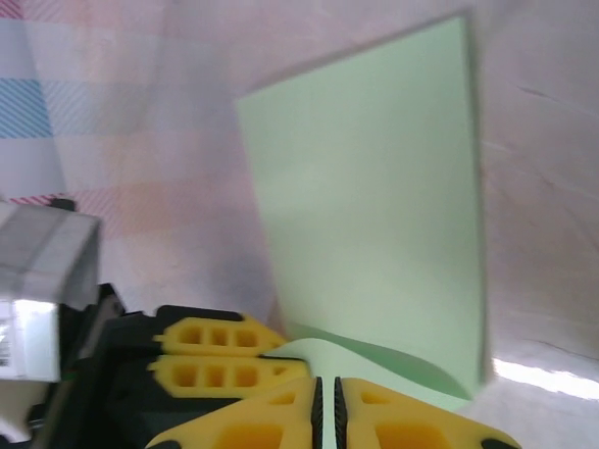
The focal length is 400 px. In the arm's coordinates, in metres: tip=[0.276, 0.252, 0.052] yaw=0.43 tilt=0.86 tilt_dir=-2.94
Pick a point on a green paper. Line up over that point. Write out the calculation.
Green paper: pixel (359, 143)
Going straight down, the gripper lands at: (441, 331)
Error right in the picture ≈ -0.034 m
Error up in the picture ≈ 0.055 m
Picture right, in the arm's axes = (cos(yaw), sin(yaw)) = (cos(0.43), sin(0.43)) = (0.909, 0.417)
Picture up, in the arm's axes = (-sin(yaw), cos(yaw)) = (-0.417, 0.909)
Move = error right × picture right + error up × picture up = -0.034 × (0.909, 0.417) + 0.055 × (-0.417, 0.909) = (-0.054, 0.036) m
Target = tip + move = (0.276, 0.252) + (-0.054, 0.036) = (0.222, 0.288) m
Length of the move = √((-0.054)² + 0.036²) = 0.065 m
Lined up before moving (within 0.02 m)? 0.065 ≥ 0.02, so no
